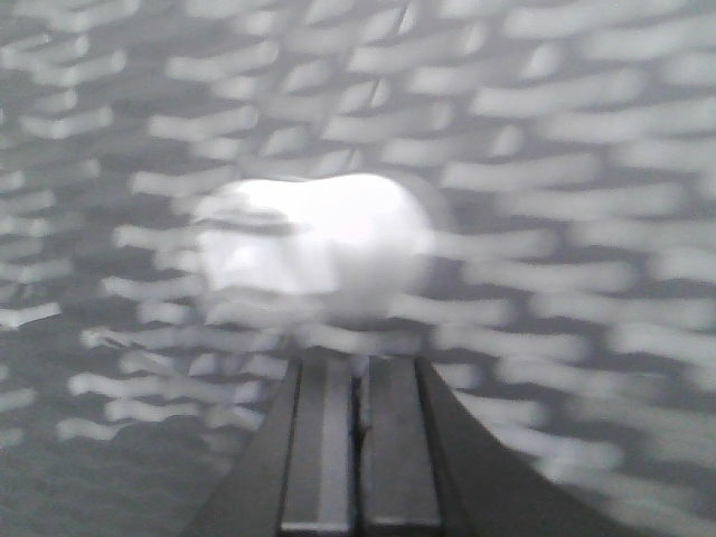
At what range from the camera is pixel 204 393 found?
0.187 metres

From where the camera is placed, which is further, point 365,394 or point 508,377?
point 508,377

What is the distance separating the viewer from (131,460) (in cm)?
19.7

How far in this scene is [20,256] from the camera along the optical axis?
204 mm

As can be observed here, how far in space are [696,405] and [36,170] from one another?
0.218 metres

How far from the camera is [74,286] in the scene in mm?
198

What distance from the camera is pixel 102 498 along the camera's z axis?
20.3cm

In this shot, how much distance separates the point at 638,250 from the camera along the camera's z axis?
0.139 meters

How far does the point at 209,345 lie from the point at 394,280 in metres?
0.070

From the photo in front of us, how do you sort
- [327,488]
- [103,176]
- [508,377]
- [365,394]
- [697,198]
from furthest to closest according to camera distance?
[103,176]
[508,377]
[697,198]
[365,394]
[327,488]

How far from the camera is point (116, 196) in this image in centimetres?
19.1

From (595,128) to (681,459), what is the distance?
8.7 cm

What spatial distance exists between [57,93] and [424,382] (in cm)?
17.1

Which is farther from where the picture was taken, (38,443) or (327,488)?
(38,443)

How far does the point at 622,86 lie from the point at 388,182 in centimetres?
6.5

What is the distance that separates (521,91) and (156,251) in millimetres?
126

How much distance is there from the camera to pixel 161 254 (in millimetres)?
188

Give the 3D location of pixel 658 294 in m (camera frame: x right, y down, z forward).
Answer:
(0.075, 0.011, 0.139)

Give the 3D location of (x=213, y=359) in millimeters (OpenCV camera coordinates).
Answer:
(-48, 37, 186)

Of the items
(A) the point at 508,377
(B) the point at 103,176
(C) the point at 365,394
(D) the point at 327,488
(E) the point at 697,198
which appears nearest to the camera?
(D) the point at 327,488

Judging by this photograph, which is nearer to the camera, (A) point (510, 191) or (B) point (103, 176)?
(A) point (510, 191)

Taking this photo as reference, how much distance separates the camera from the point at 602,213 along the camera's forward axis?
14.1cm

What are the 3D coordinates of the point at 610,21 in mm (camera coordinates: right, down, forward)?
(62, -56, 137)
